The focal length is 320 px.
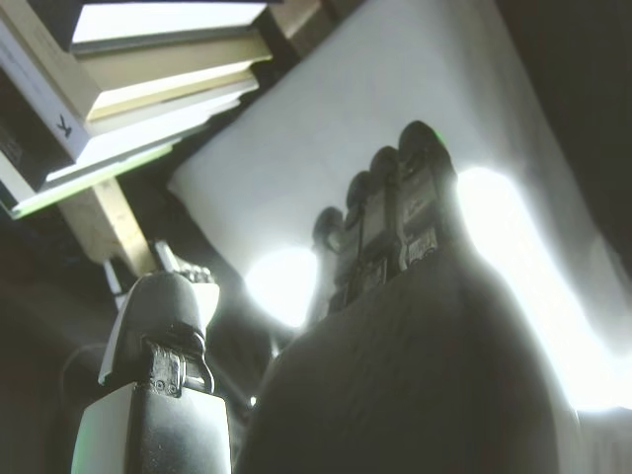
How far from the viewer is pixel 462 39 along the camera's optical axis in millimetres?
289

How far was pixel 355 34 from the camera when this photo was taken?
1.039ft

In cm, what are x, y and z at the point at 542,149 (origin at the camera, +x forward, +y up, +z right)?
(37.7, 11.9, 23.8)

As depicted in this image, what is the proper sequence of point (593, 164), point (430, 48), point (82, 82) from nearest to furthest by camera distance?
point (82, 82), point (430, 48), point (593, 164)

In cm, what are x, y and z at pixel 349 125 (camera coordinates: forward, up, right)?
(37.1, 14.4, 1.3)

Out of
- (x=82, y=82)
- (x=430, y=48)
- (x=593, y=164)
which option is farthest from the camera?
(x=593, y=164)

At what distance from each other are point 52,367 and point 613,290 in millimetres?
980

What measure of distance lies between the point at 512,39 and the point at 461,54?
10.7cm

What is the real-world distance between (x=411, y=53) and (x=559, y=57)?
17.8cm

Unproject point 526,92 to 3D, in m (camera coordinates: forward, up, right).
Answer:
(0.355, 0.176, 0.207)

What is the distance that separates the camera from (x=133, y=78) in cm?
18.0

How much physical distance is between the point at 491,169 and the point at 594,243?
0.28 metres

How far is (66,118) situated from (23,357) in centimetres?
63.1

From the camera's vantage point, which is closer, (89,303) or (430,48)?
(430,48)

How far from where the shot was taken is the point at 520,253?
0.38m

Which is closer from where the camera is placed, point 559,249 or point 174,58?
point 174,58

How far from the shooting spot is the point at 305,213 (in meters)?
0.47

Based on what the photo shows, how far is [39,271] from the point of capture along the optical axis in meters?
0.55

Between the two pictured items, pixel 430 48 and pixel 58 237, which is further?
pixel 58 237

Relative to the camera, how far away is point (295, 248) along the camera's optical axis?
0.51 metres

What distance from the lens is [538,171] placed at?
0.37 meters

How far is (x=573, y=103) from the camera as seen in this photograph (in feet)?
1.22

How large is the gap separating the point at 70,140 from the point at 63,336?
1.957ft
